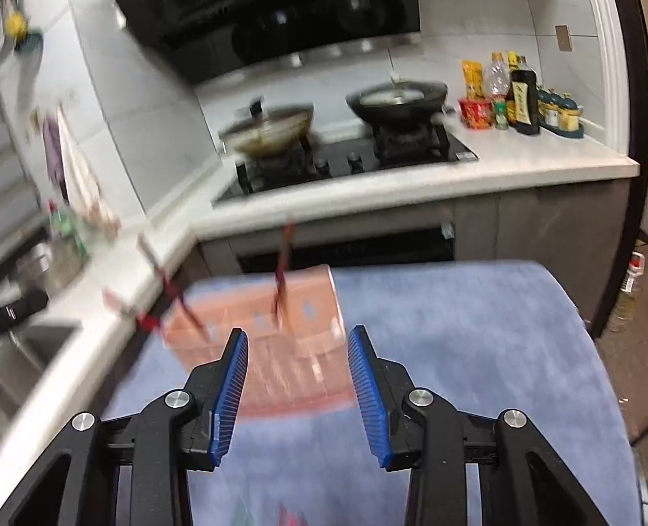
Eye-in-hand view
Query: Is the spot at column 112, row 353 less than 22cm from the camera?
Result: no
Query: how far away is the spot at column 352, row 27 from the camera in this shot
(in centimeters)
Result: 88cm
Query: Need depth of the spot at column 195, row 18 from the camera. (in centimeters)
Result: 72cm
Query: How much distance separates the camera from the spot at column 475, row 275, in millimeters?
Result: 480mm
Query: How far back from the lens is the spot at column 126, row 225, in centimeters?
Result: 84cm
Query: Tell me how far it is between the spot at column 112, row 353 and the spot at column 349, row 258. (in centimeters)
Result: 61cm
